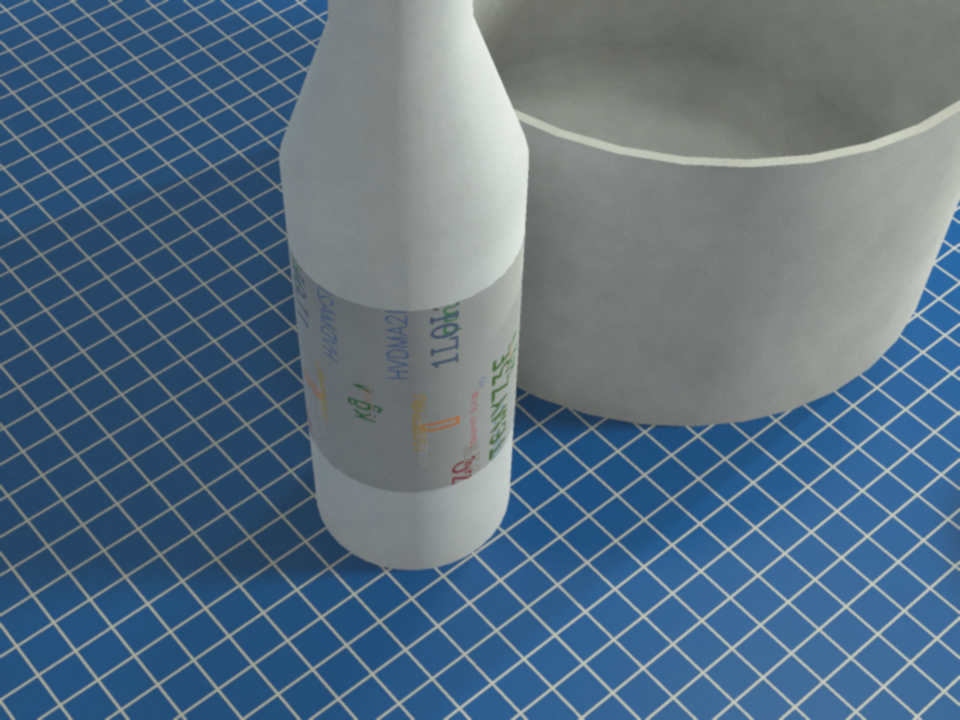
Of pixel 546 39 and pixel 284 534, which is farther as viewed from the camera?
pixel 546 39

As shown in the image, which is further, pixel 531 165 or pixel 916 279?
pixel 916 279

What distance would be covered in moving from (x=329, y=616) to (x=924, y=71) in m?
0.282

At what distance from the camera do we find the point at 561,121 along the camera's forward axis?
1.881 ft

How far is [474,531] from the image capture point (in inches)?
17.48

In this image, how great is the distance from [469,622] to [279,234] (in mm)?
172

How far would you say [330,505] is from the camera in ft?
1.449

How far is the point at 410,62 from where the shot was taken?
32.1 cm

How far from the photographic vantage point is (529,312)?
0.462 meters

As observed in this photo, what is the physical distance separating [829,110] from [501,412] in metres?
0.239

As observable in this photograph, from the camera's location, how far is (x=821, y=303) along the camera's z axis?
0.448m

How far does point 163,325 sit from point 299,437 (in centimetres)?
6.8

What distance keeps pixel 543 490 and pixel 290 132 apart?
16.2cm

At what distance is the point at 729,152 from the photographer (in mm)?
564

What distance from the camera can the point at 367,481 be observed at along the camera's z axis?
416 mm

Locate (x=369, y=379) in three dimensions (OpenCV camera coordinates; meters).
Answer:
(-0.028, 0.005, 0.381)

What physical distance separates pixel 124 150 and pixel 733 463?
0.257 metres

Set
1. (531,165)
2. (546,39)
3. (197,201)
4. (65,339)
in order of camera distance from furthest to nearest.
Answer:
(546,39) → (197,201) → (65,339) → (531,165)

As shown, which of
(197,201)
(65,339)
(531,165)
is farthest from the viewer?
(197,201)

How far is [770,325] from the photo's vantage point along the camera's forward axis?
44.8 centimetres

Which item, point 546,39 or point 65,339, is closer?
point 65,339

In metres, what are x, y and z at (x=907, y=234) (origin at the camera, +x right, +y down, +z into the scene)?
(0.127, -0.037, 0.446)

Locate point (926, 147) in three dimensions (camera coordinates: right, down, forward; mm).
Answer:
(123, -58, 413)
